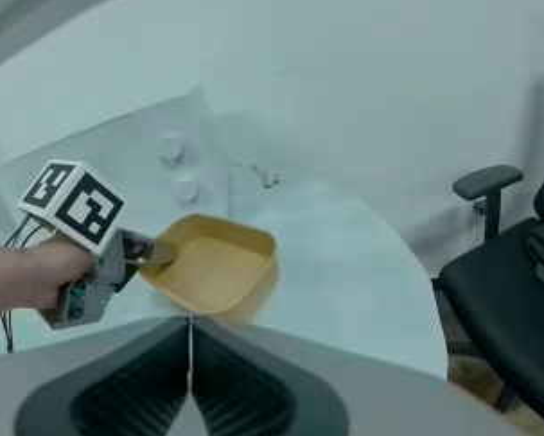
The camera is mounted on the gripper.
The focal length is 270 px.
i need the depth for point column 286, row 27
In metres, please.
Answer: 0.615
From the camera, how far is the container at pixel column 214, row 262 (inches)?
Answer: 14.1
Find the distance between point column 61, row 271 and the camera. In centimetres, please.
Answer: 19.6
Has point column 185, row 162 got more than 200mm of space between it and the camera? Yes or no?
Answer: yes
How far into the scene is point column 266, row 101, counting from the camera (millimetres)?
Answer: 713
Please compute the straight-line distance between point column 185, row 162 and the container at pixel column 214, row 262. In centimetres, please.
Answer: 17.2
